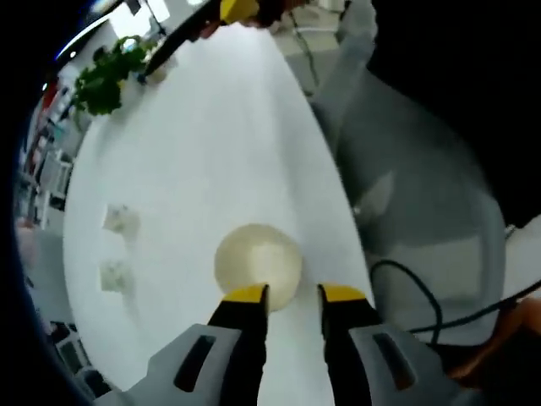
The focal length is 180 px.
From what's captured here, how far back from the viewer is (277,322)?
0.695ft

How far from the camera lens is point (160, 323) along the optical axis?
0.692ft

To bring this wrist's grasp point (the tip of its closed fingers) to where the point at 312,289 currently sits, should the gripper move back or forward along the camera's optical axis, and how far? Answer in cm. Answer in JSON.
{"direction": "forward", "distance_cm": 9.7}

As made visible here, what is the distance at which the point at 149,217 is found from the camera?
26.3 centimetres

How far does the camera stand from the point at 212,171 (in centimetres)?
27.5

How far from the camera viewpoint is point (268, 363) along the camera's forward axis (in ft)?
0.635

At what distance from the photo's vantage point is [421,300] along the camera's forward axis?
0.519 ft

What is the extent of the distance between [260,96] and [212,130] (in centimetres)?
11.9

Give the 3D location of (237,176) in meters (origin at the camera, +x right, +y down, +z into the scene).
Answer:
(-0.083, -0.050, 0.269)

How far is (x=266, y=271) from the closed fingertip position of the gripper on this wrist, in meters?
0.024

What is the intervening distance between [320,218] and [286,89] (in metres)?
0.274

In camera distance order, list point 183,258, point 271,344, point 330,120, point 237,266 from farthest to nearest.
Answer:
point 330,120, point 183,258, point 271,344, point 237,266

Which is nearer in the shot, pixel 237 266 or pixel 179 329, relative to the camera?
pixel 237 266

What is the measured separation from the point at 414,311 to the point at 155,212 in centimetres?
44.1

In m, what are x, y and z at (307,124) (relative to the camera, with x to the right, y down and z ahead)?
(0.029, -0.144, 0.286)

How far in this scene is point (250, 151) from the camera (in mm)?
279

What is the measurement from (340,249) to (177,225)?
0.257m

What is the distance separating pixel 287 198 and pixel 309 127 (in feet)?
0.433

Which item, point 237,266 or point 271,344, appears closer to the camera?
point 237,266

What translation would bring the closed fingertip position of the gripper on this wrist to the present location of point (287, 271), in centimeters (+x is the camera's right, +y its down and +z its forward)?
(0.1, 0.0, 1.3)

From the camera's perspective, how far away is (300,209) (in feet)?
0.819

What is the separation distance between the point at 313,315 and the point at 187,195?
268mm

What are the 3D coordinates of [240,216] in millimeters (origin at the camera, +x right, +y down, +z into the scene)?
(-72, 12, 252)

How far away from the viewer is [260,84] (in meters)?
0.325

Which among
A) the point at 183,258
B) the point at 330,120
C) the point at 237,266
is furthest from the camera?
the point at 330,120

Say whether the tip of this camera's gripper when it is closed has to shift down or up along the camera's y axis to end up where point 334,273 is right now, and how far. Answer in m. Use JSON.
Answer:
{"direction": "down", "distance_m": 0.036}
